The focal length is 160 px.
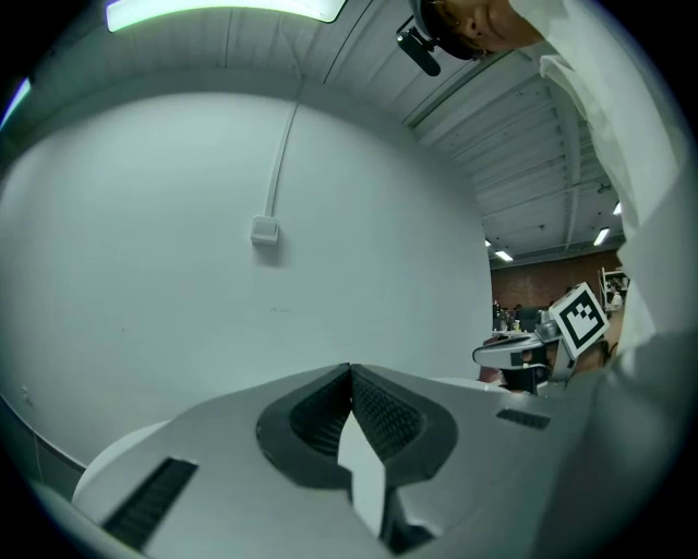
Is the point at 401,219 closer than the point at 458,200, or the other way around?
the point at 401,219

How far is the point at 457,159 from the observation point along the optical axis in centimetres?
138.5

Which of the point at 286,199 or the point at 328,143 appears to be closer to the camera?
the point at 286,199

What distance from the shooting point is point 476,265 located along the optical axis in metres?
1.253

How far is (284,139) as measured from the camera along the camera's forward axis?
61.0 centimetres

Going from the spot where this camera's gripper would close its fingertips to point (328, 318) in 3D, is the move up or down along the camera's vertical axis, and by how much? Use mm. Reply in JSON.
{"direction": "down", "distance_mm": 85}

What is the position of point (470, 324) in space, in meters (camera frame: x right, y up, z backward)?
(0.969, -0.334, -1.109)

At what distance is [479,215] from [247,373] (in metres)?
2.319

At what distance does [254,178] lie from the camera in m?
0.548

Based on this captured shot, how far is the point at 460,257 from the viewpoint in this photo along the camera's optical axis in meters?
1.130

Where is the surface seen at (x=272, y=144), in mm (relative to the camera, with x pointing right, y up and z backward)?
(-350, 636, -585)

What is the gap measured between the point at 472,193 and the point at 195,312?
8.141 feet

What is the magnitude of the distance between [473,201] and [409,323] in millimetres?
1685

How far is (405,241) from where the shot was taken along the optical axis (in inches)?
33.80

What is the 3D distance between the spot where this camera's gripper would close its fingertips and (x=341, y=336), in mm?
559

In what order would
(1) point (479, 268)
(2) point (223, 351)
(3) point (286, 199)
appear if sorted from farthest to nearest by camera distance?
1. (1) point (479, 268)
2. (3) point (286, 199)
3. (2) point (223, 351)

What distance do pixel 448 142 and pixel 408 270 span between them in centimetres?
155.8

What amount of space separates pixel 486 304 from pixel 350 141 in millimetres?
1743

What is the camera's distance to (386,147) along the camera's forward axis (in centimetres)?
90.9

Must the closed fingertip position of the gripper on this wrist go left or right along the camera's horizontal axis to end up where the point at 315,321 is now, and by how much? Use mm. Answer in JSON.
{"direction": "left", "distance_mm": 131}

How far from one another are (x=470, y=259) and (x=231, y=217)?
5.345 feet

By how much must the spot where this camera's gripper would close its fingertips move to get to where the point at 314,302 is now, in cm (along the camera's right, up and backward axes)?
(-13.5, -2.4, -50.2)

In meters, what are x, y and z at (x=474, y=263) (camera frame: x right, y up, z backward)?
(1.120, 0.169, -1.242)

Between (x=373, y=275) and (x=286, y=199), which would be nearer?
(x=286, y=199)

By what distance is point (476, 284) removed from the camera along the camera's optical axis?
1213 mm

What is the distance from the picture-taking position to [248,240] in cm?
52.7

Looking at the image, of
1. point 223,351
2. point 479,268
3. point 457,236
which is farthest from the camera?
point 479,268
